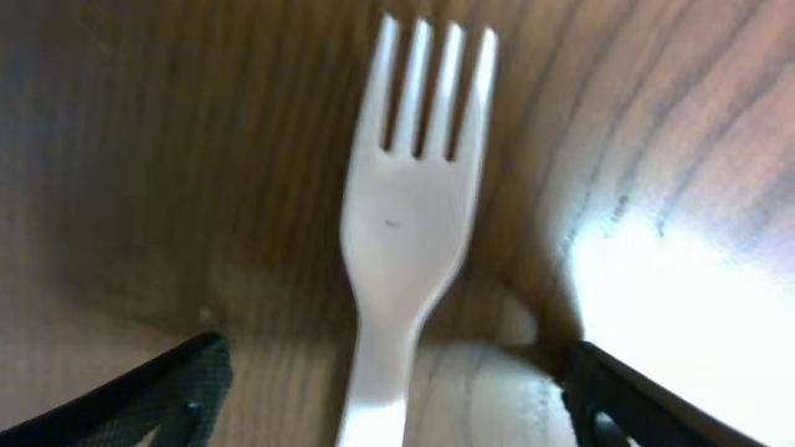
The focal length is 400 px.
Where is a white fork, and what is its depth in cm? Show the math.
Pixel: (410, 204)
Edge pixels: (342, 226), (466, 245)
Size in the image = sqrt((466 - 342)**2 + (245 - 226)**2) = 125 px
Actual size ~ 2.7 cm
Distance = focal length * actual size / size in the image = 400 * 2.7 / 125 = 8.6 cm
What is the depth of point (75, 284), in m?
0.098
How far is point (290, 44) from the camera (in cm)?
7.6
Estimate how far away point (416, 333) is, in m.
0.095
